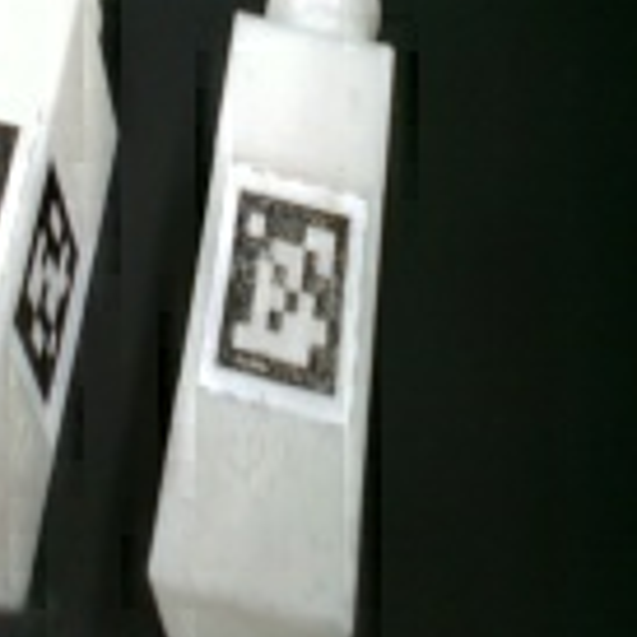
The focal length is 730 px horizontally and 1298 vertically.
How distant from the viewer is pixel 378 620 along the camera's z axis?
0.137m

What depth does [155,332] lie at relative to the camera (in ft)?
0.500

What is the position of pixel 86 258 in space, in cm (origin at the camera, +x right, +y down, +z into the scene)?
(-4.8, -0.7, 15.0)

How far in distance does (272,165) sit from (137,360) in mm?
44

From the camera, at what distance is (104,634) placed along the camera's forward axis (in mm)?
135

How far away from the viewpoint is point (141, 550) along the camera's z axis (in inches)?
5.49

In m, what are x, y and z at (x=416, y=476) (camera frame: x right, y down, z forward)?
(0.019, 0.017, 0.145)

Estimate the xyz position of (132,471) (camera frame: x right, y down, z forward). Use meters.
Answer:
(-0.036, 0.017, 0.144)

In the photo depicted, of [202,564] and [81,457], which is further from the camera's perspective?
[81,457]

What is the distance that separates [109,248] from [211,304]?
0.050 m

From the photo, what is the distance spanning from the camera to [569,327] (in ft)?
0.509

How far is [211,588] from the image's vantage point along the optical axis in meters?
0.104

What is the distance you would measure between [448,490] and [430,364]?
0.016 m

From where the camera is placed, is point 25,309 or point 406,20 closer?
point 25,309

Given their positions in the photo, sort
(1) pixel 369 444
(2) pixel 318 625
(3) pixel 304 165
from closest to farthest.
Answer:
(2) pixel 318 625, (3) pixel 304 165, (1) pixel 369 444

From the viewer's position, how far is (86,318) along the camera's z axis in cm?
15.3

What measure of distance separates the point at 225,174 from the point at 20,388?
0.133 feet

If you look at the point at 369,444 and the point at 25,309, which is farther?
the point at 369,444

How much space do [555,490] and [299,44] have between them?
0.070 metres

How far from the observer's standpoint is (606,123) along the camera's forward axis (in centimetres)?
17.0

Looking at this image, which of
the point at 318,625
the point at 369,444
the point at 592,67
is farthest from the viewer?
the point at 592,67

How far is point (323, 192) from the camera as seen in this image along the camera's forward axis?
123 mm

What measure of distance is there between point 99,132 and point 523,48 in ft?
0.325
